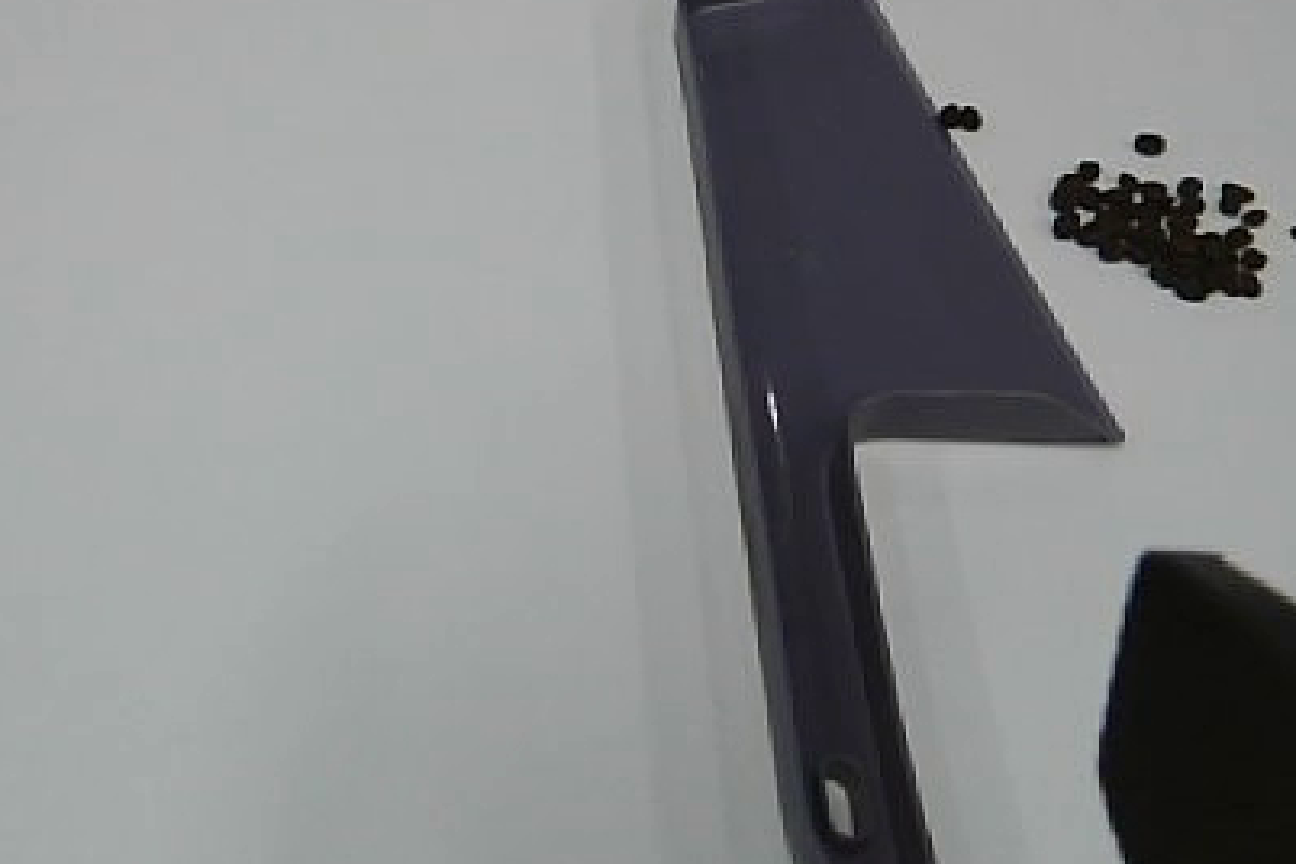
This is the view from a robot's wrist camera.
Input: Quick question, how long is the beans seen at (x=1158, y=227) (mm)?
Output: approx. 63mm
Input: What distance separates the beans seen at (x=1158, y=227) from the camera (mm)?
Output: approx. 488mm
